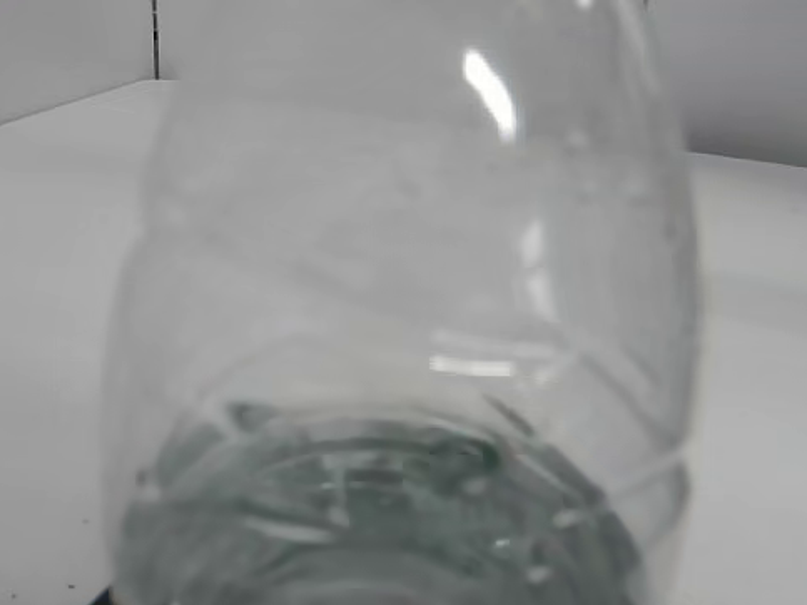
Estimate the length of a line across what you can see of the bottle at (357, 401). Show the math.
Actual size ~ 19.9 cm
Opposite edges: (107, 401), (690, 401)
Apparent size = 690 - 107 = 583 px
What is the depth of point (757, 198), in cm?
50.7
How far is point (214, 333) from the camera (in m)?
0.311
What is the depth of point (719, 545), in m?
0.223
